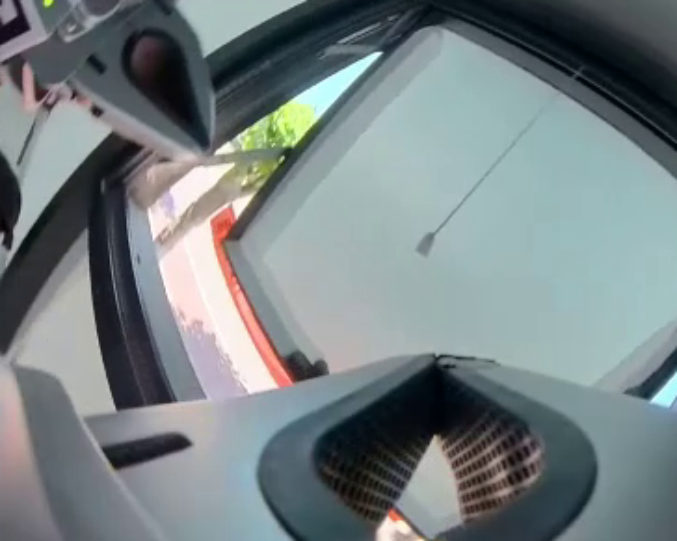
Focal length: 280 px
> What's the depth of pixel (478, 231) in this frame? I need it in cm. No need to be exact.
approximately 43 cm
> which one is more distant pixel (670, 266) or pixel (331, 4)
pixel (331, 4)
> Based on this photo, what's the distance between pixel (460, 315) and pixel (478, 231)? I need it in cm. No need to be exact.
approximately 15 cm
> Which is nearer in depth, pixel (583, 311) or pixel (365, 12)?
pixel (583, 311)
